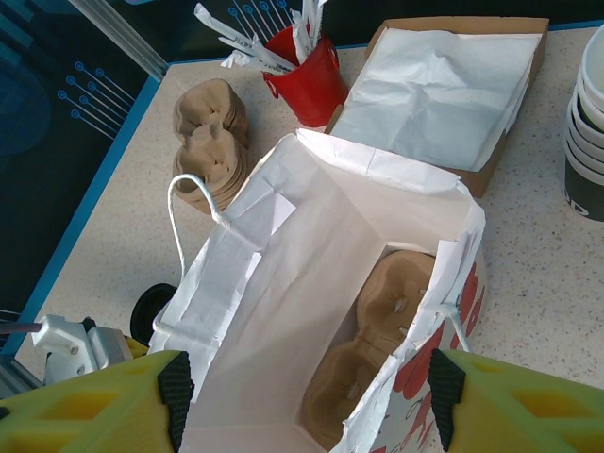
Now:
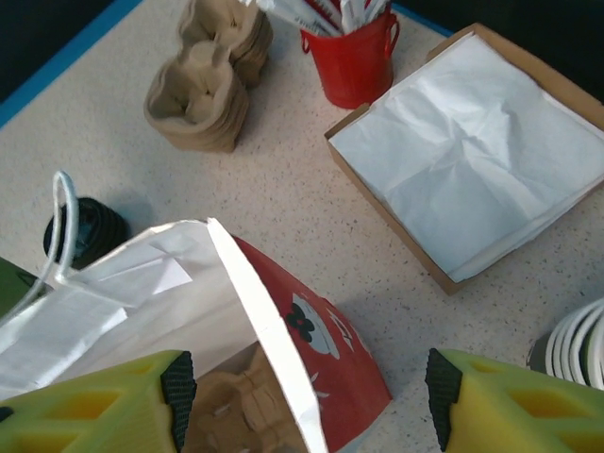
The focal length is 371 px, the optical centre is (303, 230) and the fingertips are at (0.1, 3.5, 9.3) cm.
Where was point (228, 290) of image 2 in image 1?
[321, 223]
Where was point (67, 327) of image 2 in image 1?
[225, 275]
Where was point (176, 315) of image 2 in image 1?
[289, 263]
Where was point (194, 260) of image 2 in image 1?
[291, 194]
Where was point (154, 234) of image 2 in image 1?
[262, 166]
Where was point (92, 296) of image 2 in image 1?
[236, 237]
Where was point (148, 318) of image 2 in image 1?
[272, 267]
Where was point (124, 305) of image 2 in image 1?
[255, 248]
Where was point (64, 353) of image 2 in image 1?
[228, 303]
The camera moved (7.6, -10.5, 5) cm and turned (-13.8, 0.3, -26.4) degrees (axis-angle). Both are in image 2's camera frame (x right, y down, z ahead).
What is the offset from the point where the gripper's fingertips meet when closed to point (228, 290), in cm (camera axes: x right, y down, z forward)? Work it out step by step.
Match in image 1: (321, 223)
Lens distortion: small
With the camera's turn undone = (321, 223) rotated by (13.8, -0.3, 26.4) degrees = (342, 143)
Disparity in y = 143 - 290 = -147 px
Pixels from centre = 143 - 230 = -87 px
Depth = (focal length * move down - pixels from centre * move ahead) / disparity = (371 * (-10.5) - (-87) * 5) / (-147) = (-3895.5 - (-435)) / (-147) = -3460.5 / (-147) = 23.5 cm
Right of the camera = (x - centre x) * depth / focal length = (228 - 303) * 23.5 / 371 = -4.8 cm
Down from the camera = (y - centre y) * depth / focal length = (290 - 230) * 23.5 / 371 = 3.8 cm
Offset = (right, down, depth) - fingertips = (-4.8, 3.8, 23.5) - (0.1, 3.5, 9.3) = (-4.9, 0.3, 14.2) cm
Would closing now pinch that exact spot? no
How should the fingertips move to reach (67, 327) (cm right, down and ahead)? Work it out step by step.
Match in image 1: (225, 275)
Lens distortion: small
With the camera's turn undone = (225, 275) rotated by (13.8, -0.3, 26.4) degrees = (231, 148)
Disparity in y = 148 - 327 = -179 px
Pixels from centre = 148 - 230 = -82 px
Depth = (focal length * move down - pixels from centre * move ahead) / disparity = (371 * (-10.5) - (-82) * 5) / (-179) = (-3895.5 - (-410)) / (-179) = -3485.5 / (-179) = 19.5 cm
Right of the camera ≈ -12.6 cm
Down from the camera ≈ 5.2 cm
Offset = (right, down, depth) - fingertips = (-12.6, 5.2, 19.5) - (0.1, 3.5, 9.3) = (-12.7, 1.7, 10.2) cm
Would closing now pinch that exact spot? no
